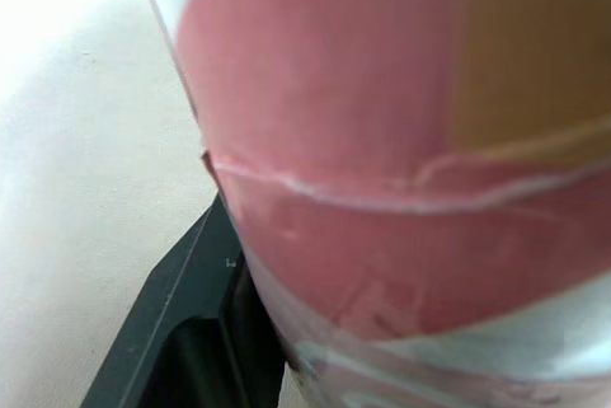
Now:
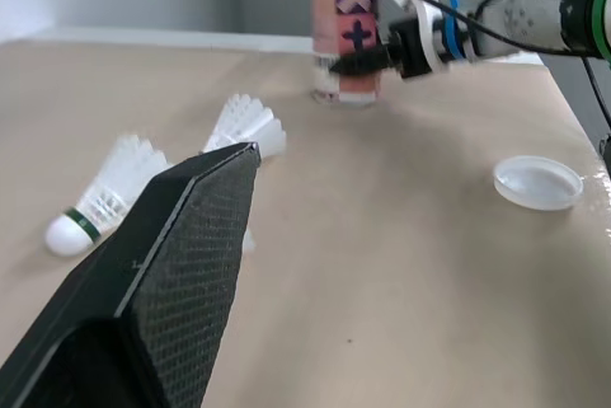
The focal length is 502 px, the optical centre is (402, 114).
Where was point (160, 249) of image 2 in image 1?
on the gripper
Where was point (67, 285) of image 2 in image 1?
on the gripper
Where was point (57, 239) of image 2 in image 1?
out of view
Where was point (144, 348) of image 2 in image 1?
on the gripper
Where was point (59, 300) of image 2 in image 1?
on the gripper
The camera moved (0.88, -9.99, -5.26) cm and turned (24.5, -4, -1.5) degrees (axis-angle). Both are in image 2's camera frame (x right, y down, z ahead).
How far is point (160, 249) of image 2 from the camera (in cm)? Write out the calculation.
Same point in image 1: it moves with the camera, so can't triangulate
Depth: about 6.2 cm
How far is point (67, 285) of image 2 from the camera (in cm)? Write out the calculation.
Same point in image 1: it moves with the camera, so can't triangulate
Depth: about 5.9 cm
